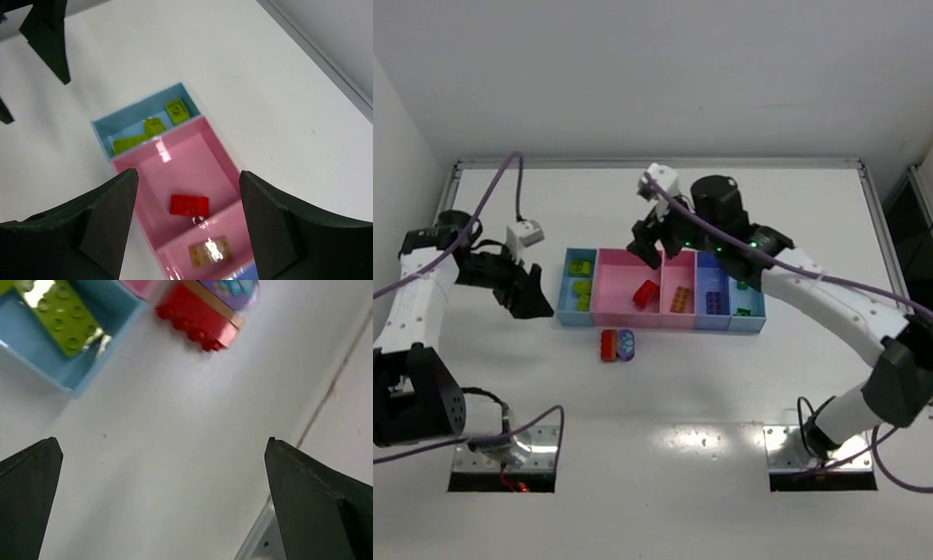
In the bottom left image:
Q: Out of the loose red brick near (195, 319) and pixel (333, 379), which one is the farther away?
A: pixel (333, 379)
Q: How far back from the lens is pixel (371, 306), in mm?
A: approx. 400 millimetres
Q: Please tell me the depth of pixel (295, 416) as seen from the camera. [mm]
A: approx. 376 millimetres
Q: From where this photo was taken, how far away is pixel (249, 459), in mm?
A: approx. 360 millimetres
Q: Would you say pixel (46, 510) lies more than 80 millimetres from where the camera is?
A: yes
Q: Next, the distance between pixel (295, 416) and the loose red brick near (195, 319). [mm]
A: approx. 150 millimetres
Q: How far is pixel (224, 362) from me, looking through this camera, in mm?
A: approx. 339 millimetres
